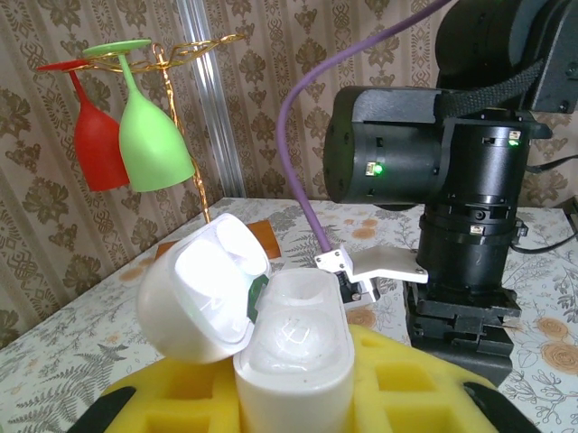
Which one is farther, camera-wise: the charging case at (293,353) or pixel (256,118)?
pixel (256,118)
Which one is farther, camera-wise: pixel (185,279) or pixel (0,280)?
pixel (0,280)
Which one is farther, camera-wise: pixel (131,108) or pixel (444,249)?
pixel (131,108)
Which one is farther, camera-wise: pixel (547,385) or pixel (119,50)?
pixel (119,50)
